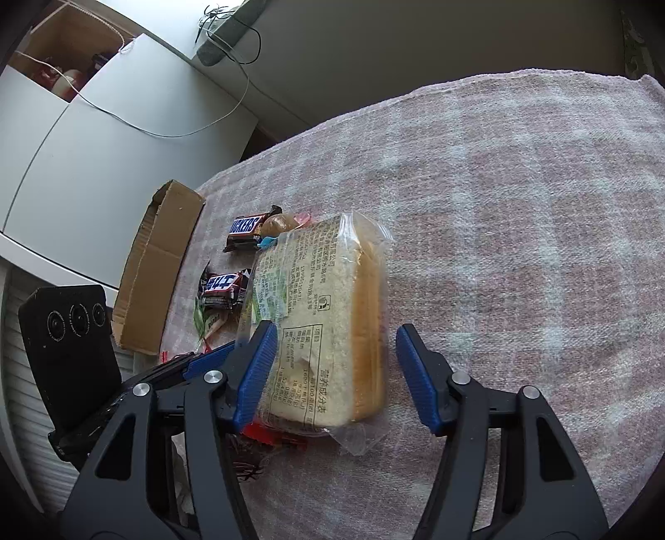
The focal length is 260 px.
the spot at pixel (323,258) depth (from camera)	12.0 cm
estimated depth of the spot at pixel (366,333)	10.7 cm
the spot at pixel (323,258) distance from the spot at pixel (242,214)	17.7 cm
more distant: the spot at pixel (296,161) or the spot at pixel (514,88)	The spot at pixel (296,161)
